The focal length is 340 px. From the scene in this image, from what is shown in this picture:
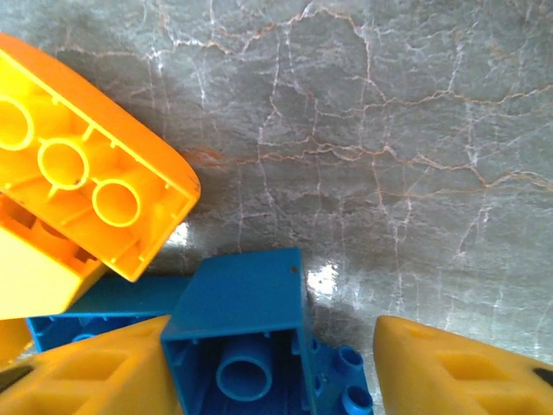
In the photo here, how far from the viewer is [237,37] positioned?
3.65 inches

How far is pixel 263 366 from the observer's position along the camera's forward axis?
0.079m

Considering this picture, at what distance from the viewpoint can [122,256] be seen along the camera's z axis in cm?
9.2

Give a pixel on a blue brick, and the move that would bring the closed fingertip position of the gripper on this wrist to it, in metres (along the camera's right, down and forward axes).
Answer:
(237,320), offset (-0.010, -0.009, -0.016)

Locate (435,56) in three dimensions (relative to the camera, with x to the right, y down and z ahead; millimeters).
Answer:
(42, -40, 91)

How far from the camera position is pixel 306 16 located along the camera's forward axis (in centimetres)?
9.0

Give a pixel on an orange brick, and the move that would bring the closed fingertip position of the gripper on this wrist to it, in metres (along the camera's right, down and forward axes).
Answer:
[96,181], offset (-0.048, -0.041, -0.007)

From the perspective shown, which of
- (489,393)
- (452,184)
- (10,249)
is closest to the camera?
(489,393)

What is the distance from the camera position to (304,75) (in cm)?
9.5

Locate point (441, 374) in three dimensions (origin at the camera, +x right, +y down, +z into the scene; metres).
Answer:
(0.030, 0.031, 0.062)

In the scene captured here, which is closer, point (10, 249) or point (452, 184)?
point (10, 249)

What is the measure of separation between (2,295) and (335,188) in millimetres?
95

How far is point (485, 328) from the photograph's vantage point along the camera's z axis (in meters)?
0.118

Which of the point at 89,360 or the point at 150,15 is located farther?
the point at 150,15

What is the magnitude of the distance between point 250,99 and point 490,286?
99mm

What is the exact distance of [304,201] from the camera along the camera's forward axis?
0.106m

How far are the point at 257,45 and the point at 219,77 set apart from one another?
0.014 m

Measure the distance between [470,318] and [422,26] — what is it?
0.096 meters

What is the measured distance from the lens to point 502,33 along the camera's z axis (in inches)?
3.50
